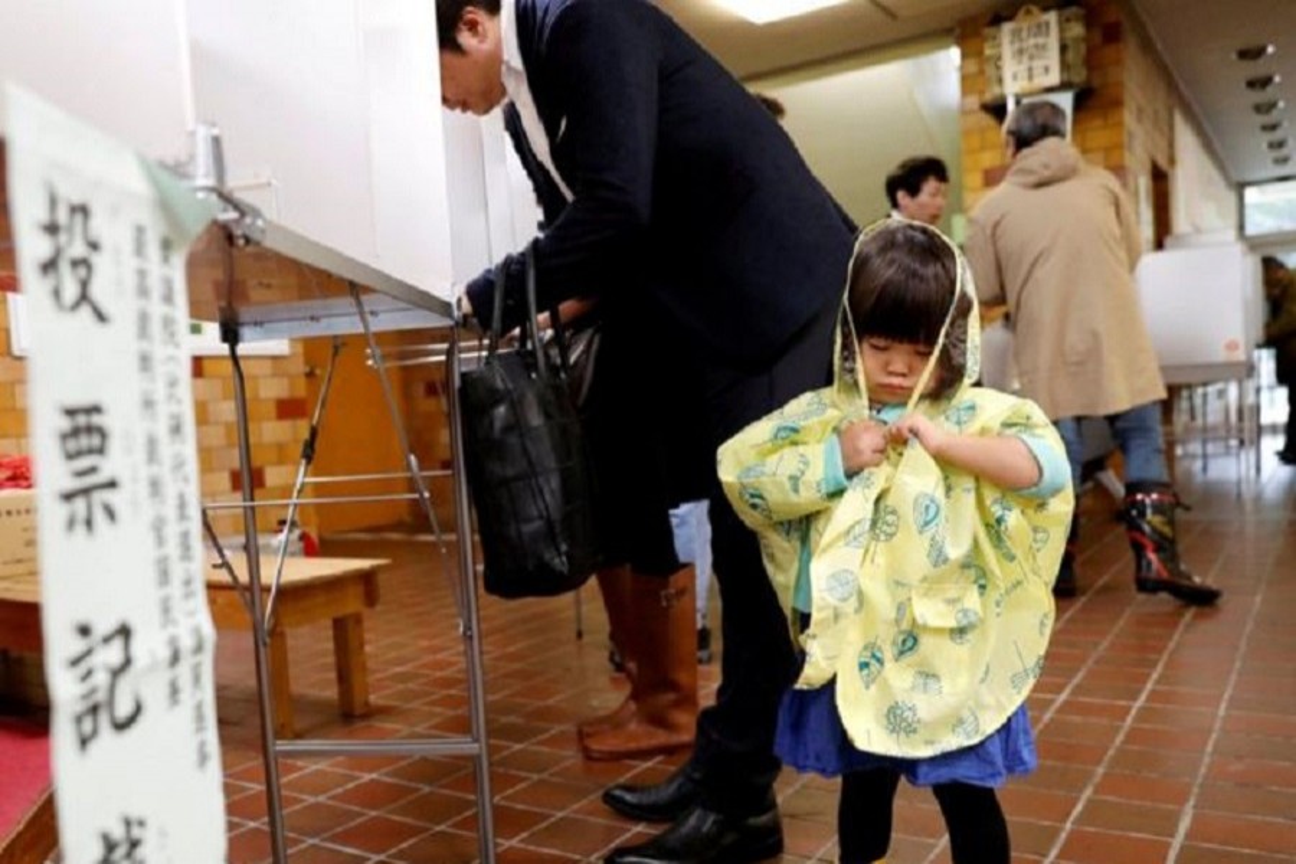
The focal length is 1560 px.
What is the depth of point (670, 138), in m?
2.361
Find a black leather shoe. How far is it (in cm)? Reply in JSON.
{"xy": [657, 797], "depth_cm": 274.8}
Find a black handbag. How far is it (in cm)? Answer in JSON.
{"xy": [526, 464], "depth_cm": 219.9}
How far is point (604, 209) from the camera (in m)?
2.245
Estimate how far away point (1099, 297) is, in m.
4.336
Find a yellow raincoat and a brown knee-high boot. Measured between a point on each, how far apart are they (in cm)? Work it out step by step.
Yellow raincoat: pixel (905, 560), depth ≈ 210.0 cm
Brown knee-high boot: pixel (657, 673), depth ≈ 310.4 cm
Offset in the image plane ≈ 44.8 cm
Depth offset = 310.4 - 210.0 = 100.4 cm
Total distance = sqrt(offset in the image plane^2 + depth offset^2) = sqrt(44.8^2 + 100.4^2) = 109.9 cm
